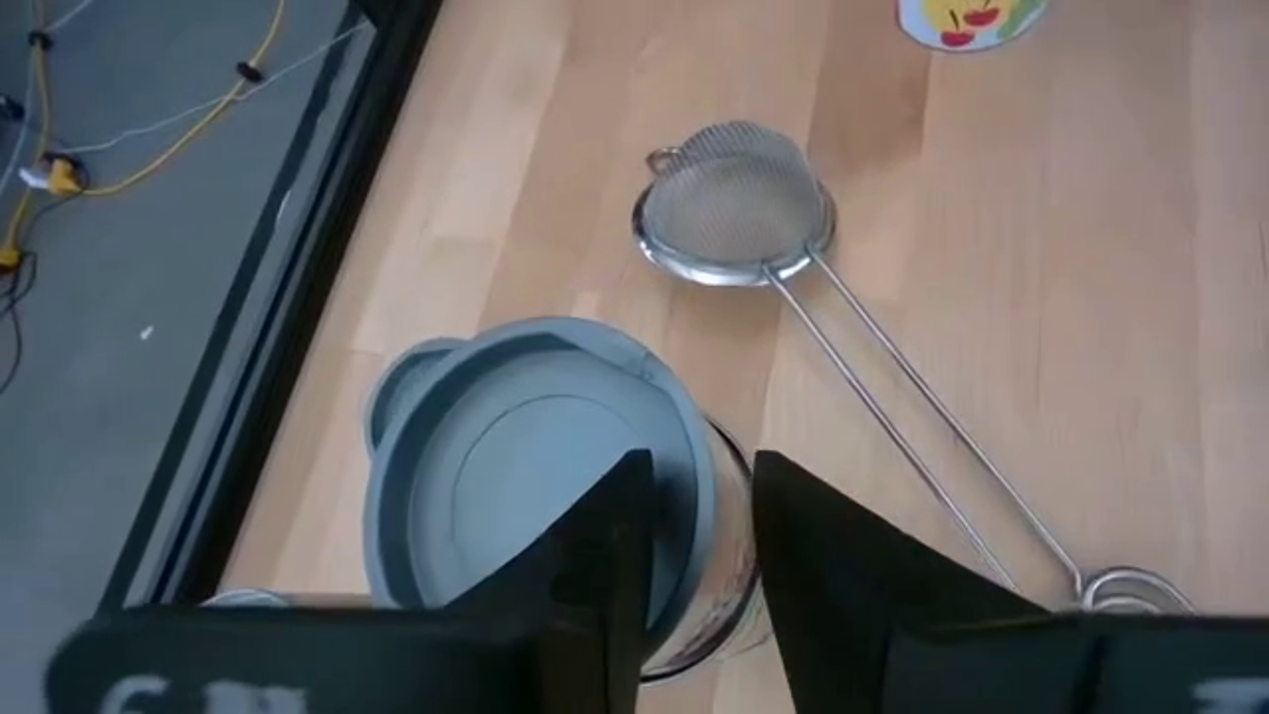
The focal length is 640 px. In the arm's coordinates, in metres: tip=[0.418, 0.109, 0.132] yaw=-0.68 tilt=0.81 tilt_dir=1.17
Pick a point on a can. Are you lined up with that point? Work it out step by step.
Can: at (546, 486)
Going straight down, the gripper lands at: (699, 474)
Error right in the picture ≈ -0.028 m
Error up in the picture ≈ -0.001 m
Picture right, in the arm's axes = (cos(yaw), sin(yaw)) = (cos(-0.68), sin(-0.68)) = (0.778, -0.629)
Picture up, in the arm's axes = (-sin(yaw), cos(yaw)) = (0.629, 0.778)
Move = error right × picture right + error up × picture up = -0.028 × (0.778, -0.629) + (-0.001) × (0.629, 0.778) = (-0.022, 0.017) m
New position = tip + move = (0.418, 0.109) + (-0.022, 0.017) = (0.396, 0.126) m
Length of the move = √((-0.022)² + 0.017²) = 0.028 m
Lined up (within 0.02 m)? 0.028 ≥ 0.02, so no
